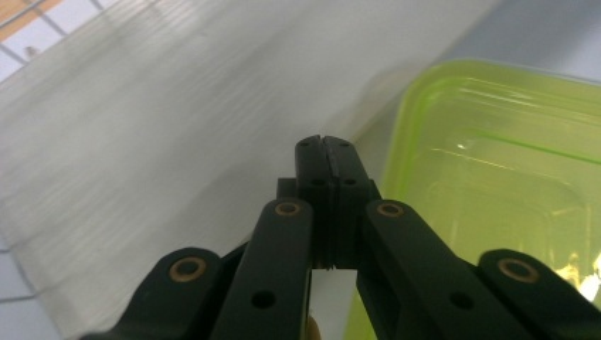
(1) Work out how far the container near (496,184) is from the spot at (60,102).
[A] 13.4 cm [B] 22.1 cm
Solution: [B]
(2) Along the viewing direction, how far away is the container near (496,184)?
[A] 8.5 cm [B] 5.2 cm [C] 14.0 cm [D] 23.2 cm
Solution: [C]
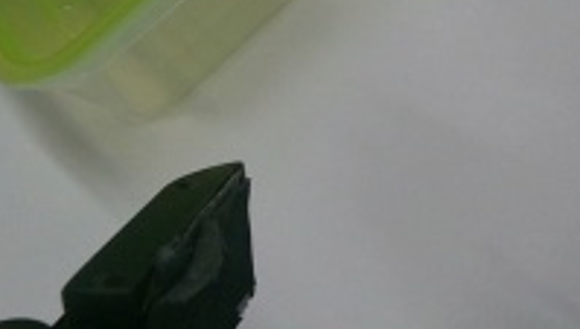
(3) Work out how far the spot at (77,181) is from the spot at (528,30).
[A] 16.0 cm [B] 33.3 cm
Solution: [A]
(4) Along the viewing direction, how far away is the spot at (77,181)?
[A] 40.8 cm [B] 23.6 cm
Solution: [B]
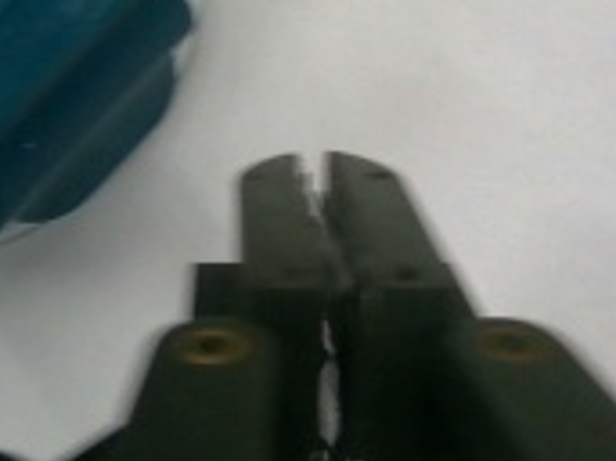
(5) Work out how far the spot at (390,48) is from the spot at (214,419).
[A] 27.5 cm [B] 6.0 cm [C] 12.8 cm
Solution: [C]
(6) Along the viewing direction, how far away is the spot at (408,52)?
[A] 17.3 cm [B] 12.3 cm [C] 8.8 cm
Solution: [A]
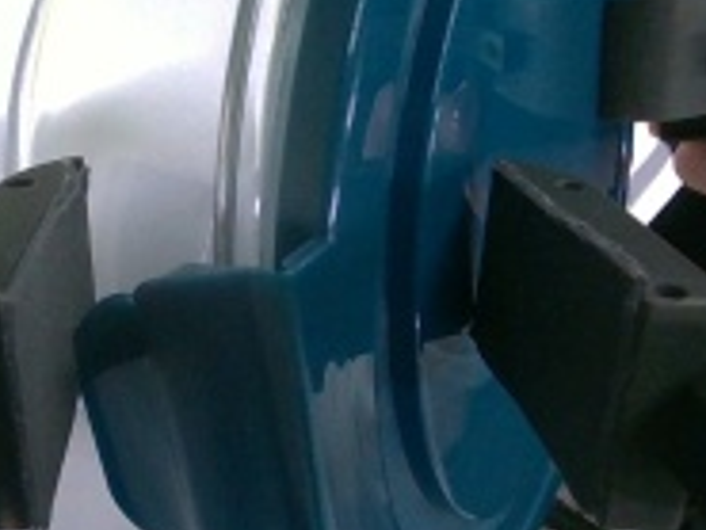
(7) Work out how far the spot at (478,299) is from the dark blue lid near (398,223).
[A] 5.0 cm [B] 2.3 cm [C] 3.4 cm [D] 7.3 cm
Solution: [B]
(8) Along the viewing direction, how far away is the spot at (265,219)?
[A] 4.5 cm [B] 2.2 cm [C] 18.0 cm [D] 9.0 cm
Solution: [D]
